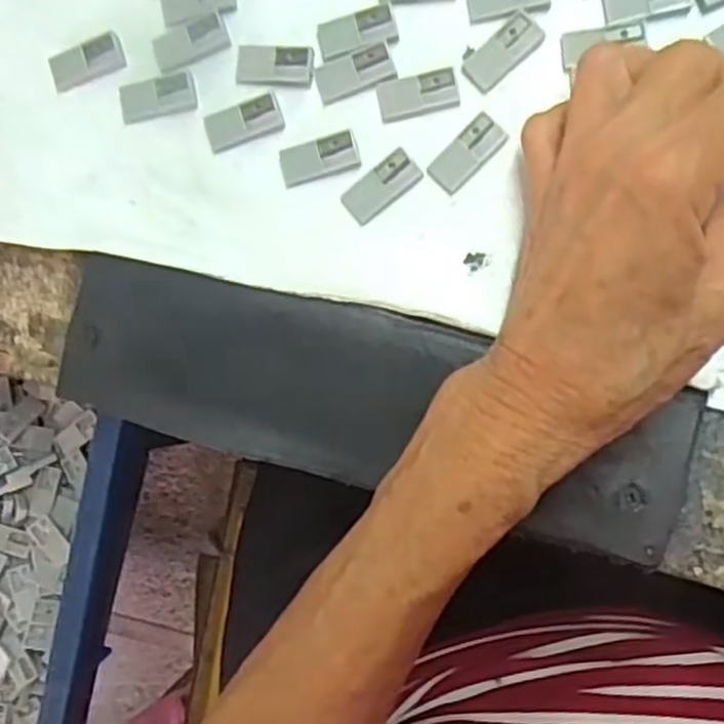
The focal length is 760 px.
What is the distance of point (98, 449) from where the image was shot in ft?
1.258

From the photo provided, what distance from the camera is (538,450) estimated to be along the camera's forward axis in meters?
0.201

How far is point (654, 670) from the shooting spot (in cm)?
28.3

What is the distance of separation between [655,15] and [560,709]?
0.801ft

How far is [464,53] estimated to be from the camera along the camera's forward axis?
26.6 centimetres

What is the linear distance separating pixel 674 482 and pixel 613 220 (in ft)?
0.317

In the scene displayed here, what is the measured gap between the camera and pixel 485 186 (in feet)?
0.857

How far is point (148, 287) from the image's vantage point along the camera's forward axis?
26.4 centimetres

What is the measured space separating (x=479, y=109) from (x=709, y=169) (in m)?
0.101

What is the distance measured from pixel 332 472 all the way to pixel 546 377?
0.285 feet

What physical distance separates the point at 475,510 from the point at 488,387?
3.5 centimetres

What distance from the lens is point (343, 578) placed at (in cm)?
22.3

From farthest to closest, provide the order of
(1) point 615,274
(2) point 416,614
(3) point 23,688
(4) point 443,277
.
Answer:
(3) point 23,688
(4) point 443,277
(2) point 416,614
(1) point 615,274

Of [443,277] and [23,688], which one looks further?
[23,688]

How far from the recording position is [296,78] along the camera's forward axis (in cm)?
27.3

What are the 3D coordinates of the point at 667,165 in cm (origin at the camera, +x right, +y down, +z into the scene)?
(7.3, -4.7, 18.2)

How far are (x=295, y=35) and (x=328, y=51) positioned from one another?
0.046ft

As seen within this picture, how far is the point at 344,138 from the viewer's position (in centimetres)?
26.9

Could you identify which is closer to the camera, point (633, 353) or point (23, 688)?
point (633, 353)

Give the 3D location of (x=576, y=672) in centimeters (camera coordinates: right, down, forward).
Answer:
(8.1, 11.7, 28.6)

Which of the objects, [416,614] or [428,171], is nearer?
[416,614]

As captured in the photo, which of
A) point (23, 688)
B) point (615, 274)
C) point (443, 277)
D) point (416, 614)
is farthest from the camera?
point (23, 688)

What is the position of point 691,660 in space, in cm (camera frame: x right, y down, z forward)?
(12.4, 11.2, 28.4)
